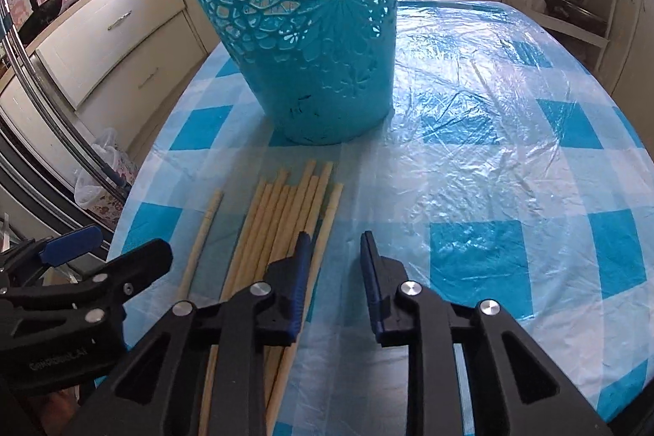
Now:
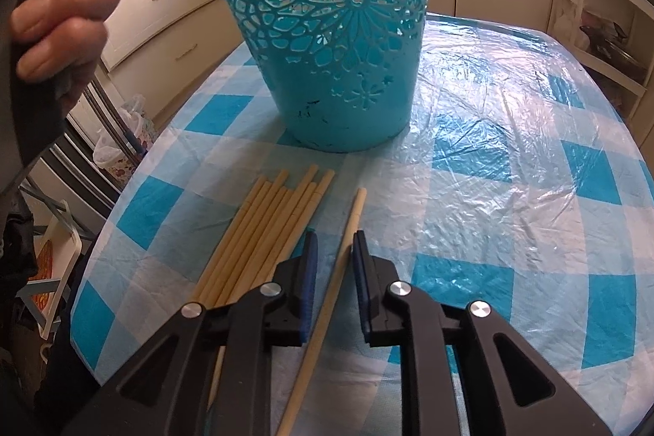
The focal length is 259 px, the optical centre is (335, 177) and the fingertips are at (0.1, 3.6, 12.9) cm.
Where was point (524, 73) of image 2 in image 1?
[490, 43]
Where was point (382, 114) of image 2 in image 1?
[370, 99]
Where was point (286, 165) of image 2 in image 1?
[283, 165]
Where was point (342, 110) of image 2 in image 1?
[333, 101]
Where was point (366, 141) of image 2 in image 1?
[358, 127]
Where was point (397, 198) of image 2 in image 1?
[399, 176]
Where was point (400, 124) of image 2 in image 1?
[387, 107]
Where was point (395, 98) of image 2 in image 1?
[380, 82]
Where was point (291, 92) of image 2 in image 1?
[281, 91]
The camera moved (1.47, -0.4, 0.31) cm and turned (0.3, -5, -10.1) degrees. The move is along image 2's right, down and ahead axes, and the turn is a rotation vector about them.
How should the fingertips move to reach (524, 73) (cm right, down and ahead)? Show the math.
Same point in image 1: (490, 43)
Lens distortion: too large to triangulate
Depth by eye: about 20.3 cm
Right of the camera: about 19.9 cm
Down from the camera: about -11.0 cm
From the fingertips = (right, down, depth) - fingertips = (19.9, -11.0, 20.3) - (0.1, 3.6, 12.9) = (19.8, -14.6, 7.4) cm
Would closing now pinch that exact spot? no
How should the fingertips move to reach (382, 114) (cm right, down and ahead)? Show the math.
Same point in image 1: (370, 99)
Lens distortion: small
Without the rotation = (370, 99) rotated by (-0.3, 5, 10.1) degrees = (407, 109)
Parallax in x = 407 - 382 = 25 px
Pixels from centre = 407 - 335 = 72 px
Depth = (focal length * move right - pixels from centre * move ahead) / parallax = (259 * 1.47 - 72 * 0.31) / 25 = (380.73 - 22.32) / 25 = 358.41 / 25 = 14.3 cm
Right of the camera = (x - centre x) * depth / focal length = (382 - 335) * 14.3 / 259 = 2.6 cm
Down from the camera = (y - centre y) * depth / focal length = (114 - 177) * 14.3 / 259 = -3.5 cm
From the fingertips = (right, down, depth) - fingertips = (2.6, -3.5, 14.3) - (0.1, 3.6, 12.9) = (2.5, -7.1, 1.4) cm
Would closing now pinch that exact spot? no
